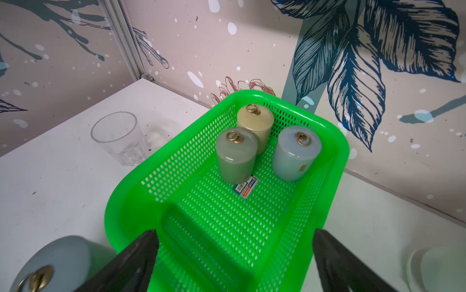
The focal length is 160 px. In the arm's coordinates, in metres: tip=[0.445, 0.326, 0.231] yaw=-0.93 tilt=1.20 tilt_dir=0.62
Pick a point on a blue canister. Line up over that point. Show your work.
Blue canister: at (298, 148)
Spot straight below the gripper: (227, 278)
Gap right in the image: about 0.121 m
Gap up in the image: about 0.168 m
Image right, in the arm's axes = (cos(yaw), sin(yaw)) = (cos(-0.93), sin(-0.93)) = (0.598, -0.802)
Image up, in the arm's axes = (-sin(yaw), cos(yaw)) = (0.802, 0.598)
Move = gap right * image right + gap up * image up = 0.121 * (0.598, -0.802) + 0.168 * (0.802, 0.598) = (0.207, 0.003) m
New position = tip + move = (0.445, 0.326) + (0.207, 0.003) = (0.652, 0.329) m
Length of the move = sqrt(0.207^2 + 0.003^2) = 0.207 m
Lined up to begin with (within 0.02 m)? 0.207 >= 0.02, so no
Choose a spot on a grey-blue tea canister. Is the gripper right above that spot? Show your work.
Grey-blue tea canister: at (237, 142)
Spot straight below the gripper: (227, 278)
Gap right in the image: about 0.010 m
Gap up in the image: about 0.174 m
Image right, in the arm's axes = (cos(yaw), sin(yaw)) = (cos(-0.93), sin(-0.93)) = (0.598, -0.802)
Image up, in the arm's axes = (-sin(yaw), cos(yaw)) = (0.802, 0.598)
Move = gap right * image right + gap up * image up = 0.010 * (0.598, -0.802) + 0.174 * (0.802, 0.598) = (0.146, 0.096) m
New position = tip + move = (0.445, 0.326) + (0.146, 0.096) = (0.591, 0.422) m
Length of the move = sqrt(0.146^2 + 0.096^2) = 0.175 m
Lined up (within 0.02 m)? 0.175 >= 0.02, so no
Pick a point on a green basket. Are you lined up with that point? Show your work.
Green basket: at (235, 243)
Spot straight below the gripper: (227, 278)
Gap right in the image: about 0.013 m
Gap up in the image: about 0.044 m
Image right, in the arm's axes = (cos(yaw), sin(yaw)) = (cos(-0.93), sin(-0.93)) = (0.598, -0.802)
Image up, in the arm's axes = (-sin(yaw), cos(yaw)) = (0.802, 0.598)
Move = gap right * image right + gap up * image up = 0.013 * (0.598, -0.802) + 0.044 * (0.802, 0.598) = (0.043, 0.016) m
New position = tip + move = (0.445, 0.326) + (0.043, 0.016) = (0.488, 0.342) m
Length of the move = sqrt(0.043^2 + 0.016^2) = 0.046 m
Lined up (within 0.02 m)? 0.046 >= 0.02, so no
